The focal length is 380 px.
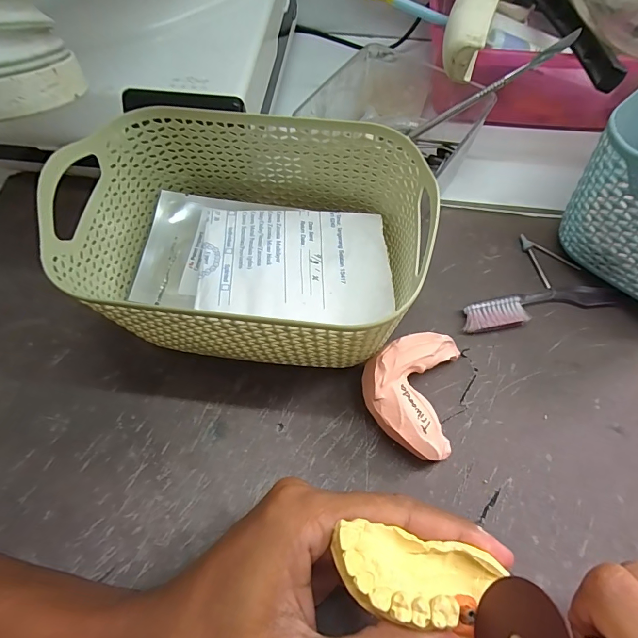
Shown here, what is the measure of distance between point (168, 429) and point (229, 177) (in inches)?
6.07

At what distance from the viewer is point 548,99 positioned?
0.286 meters

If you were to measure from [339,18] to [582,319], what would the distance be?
1.069ft

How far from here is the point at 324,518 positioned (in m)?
0.142

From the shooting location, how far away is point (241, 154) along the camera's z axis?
0.731ft

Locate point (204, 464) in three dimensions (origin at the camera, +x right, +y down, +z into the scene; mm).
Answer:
(-63, 80, 212)

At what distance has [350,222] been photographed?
23.3cm

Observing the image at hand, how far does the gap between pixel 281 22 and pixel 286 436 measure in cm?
30.3

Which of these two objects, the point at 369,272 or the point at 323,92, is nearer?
the point at 369,272

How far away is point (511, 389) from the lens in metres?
0.223

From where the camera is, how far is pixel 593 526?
7.57 inches

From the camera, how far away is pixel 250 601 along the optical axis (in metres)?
0.130

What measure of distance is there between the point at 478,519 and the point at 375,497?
8.5cm

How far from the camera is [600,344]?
0.230 meters

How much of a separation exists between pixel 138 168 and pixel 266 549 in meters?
0.207

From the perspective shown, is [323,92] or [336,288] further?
[323,92]

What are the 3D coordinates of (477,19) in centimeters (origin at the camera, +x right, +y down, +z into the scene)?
(9.0, -17.0, 21.8)

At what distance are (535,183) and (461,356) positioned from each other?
0.503ft

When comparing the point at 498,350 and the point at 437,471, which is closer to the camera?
the point at 437,471

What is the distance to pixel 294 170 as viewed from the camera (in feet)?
0.753

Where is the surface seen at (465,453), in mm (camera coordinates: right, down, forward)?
(81, 75, 209)
